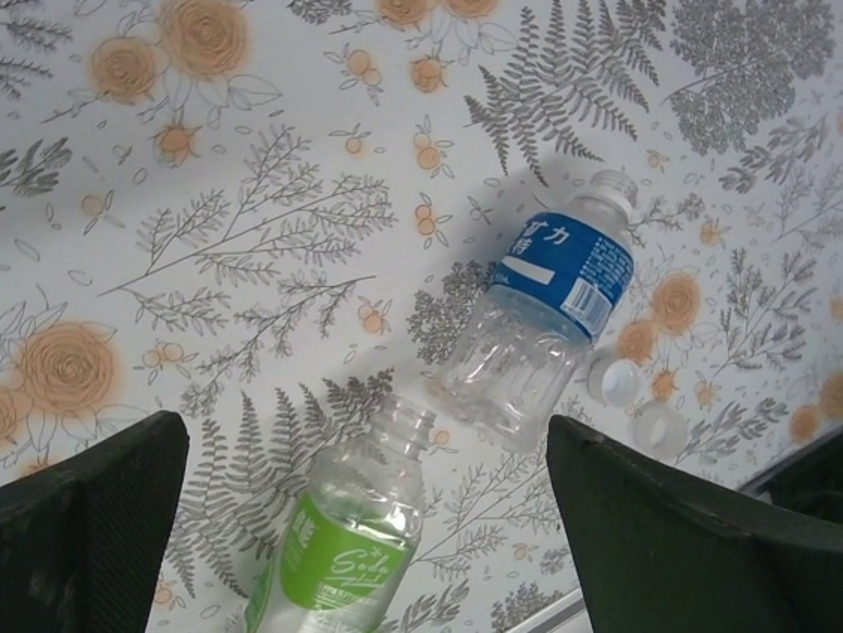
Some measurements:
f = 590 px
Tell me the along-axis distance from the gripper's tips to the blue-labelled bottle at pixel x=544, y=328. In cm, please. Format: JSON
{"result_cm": 11.4}
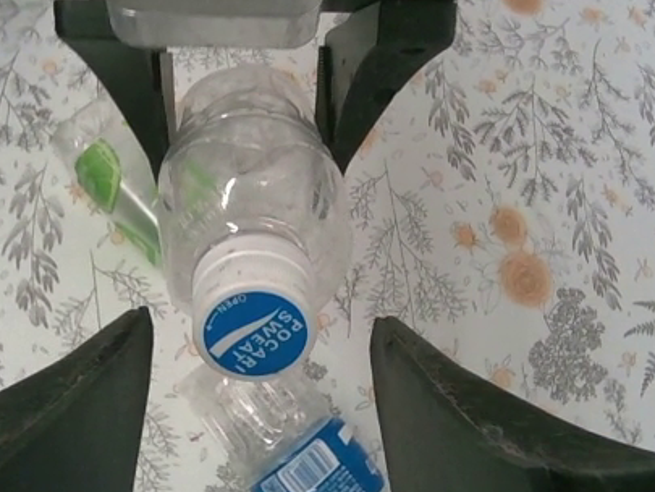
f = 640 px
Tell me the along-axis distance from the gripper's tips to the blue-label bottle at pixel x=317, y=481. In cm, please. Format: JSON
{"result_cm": 3.9}
